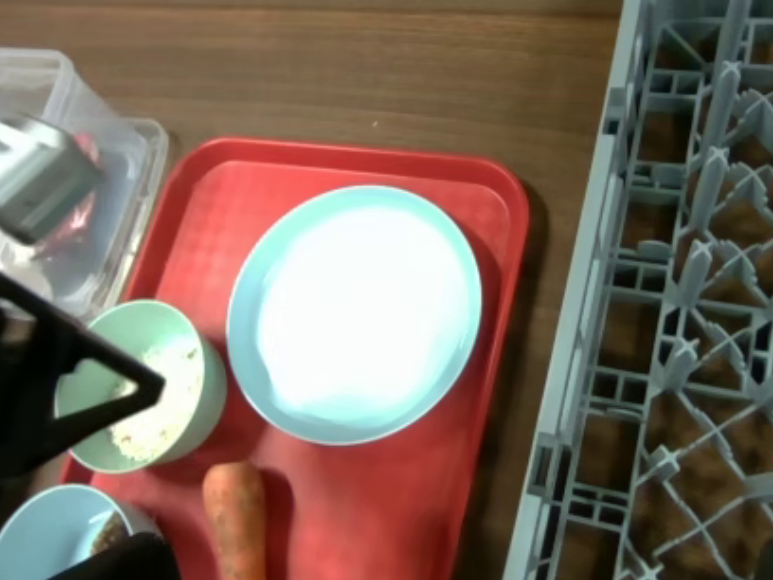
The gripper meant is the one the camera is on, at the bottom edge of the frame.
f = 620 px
Which way must you shift to be aligned with the orange carrot: left or right?
left
Estimate how much forward motion is left before the fingertips draw level with the red plastic tray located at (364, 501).
9.8 inches
How big is the sideways gap from the hand to the red plastic tray, and which way?
2.6 inches to the left
What forward distance along the gripper's pointing direction separates the fingertips from the orange carrot?
9.3 inches
